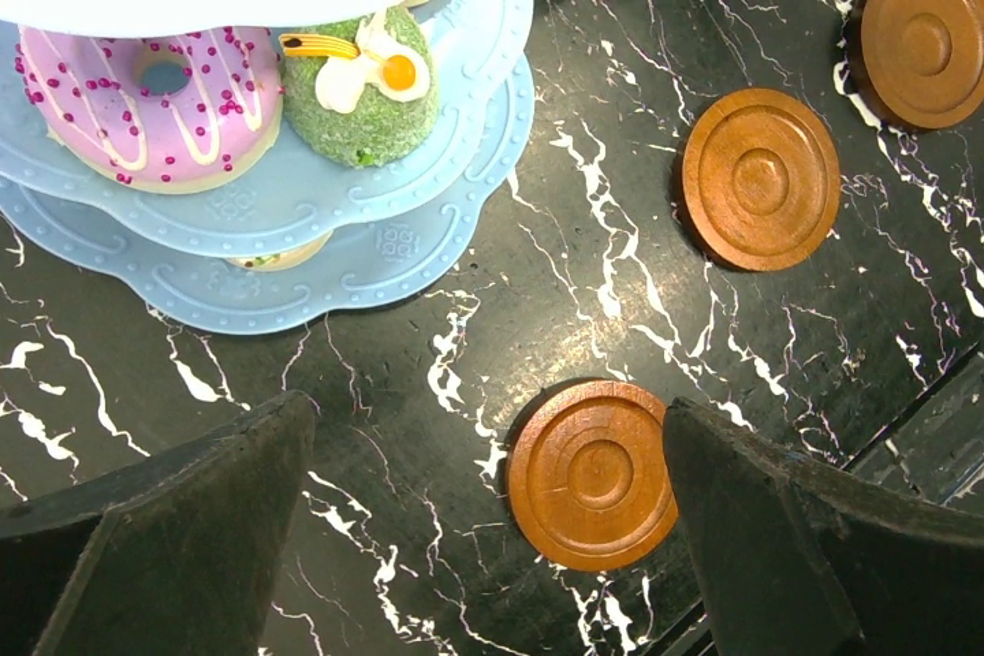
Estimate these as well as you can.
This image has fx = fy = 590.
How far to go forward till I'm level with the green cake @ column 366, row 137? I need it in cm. Roughly 9.2 cm
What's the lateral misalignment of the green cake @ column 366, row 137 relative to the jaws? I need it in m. 0.040 m to the left
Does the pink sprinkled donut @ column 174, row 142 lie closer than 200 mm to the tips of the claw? Yep
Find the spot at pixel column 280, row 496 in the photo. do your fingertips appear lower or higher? Higher
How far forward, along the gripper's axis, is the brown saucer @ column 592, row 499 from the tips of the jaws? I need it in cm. Roughly 6.2 cm
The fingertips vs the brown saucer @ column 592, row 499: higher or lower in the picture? Higher
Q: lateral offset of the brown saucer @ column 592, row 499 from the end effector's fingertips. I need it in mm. 58 mm to the right
